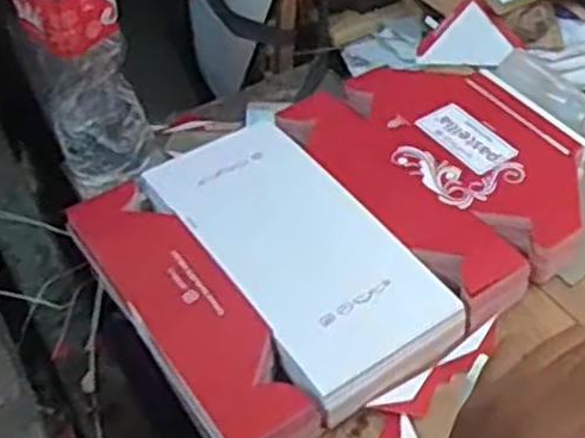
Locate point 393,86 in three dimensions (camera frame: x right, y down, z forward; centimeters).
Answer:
(9.7, -12.6, 76.0)

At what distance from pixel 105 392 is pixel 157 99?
0.515 meters

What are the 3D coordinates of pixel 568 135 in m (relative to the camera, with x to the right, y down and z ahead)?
(0.245, -0.075, 0.691)

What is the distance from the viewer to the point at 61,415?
69.5 centimetres

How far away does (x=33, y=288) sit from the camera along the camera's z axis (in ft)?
2.423

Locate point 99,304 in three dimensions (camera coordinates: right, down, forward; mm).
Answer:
(-159, 71, 724)

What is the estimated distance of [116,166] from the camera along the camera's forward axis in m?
0.817

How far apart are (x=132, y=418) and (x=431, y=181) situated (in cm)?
30.7

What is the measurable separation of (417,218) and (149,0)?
1.807 feet

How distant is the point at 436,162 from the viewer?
678 millimetres

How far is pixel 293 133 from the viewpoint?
0.731m

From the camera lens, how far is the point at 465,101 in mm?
731

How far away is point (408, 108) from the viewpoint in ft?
2.391

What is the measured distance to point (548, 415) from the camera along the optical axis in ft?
0.822

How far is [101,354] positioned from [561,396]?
1.707 feet

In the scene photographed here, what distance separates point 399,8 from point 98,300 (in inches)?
19.11

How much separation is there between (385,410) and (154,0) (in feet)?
2.139

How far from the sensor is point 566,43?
877 millimetres
